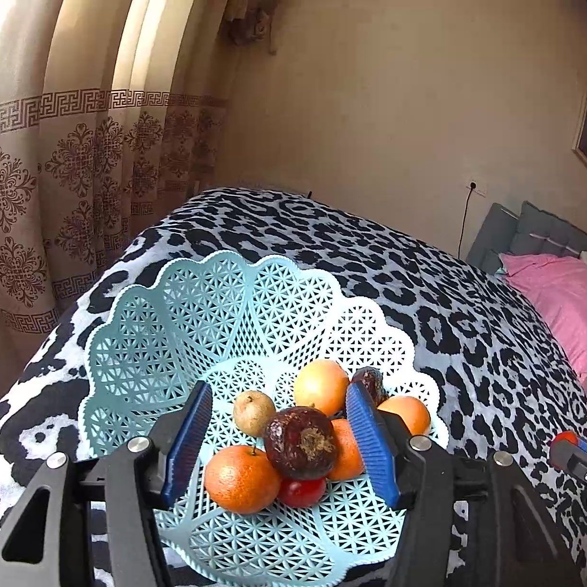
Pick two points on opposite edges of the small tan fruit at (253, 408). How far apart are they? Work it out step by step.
Actual size ~ 2.6 cm
Opposite edges: (240, 430), (263, 393)
Apparent size = sqrt((263 - 240)**2 + (430 - 393)**2) = 44 px
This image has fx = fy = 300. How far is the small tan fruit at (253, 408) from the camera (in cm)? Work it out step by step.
Distance = focal length * actual size / apparent size = 300 * 2.6 / 44 = 17.7 cm
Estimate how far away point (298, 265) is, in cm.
33.7
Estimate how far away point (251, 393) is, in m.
0.174
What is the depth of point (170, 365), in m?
0.184
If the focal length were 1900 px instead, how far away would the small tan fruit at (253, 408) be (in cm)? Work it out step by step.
Distance = focal length * actual size / apparent size = 1900 * 2.6 / 44 = 112.3 cm
